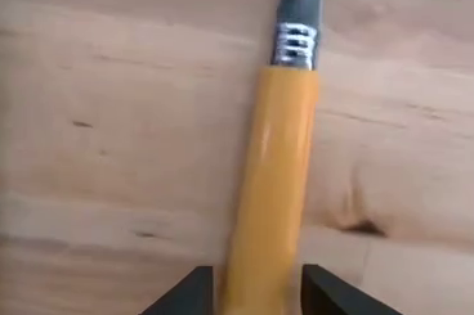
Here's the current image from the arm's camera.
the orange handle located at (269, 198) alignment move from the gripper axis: 0.1 cm right, 2.1 cm up.
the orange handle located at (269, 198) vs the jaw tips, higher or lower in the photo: Higher.
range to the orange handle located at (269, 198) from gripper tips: 2.2 cm.
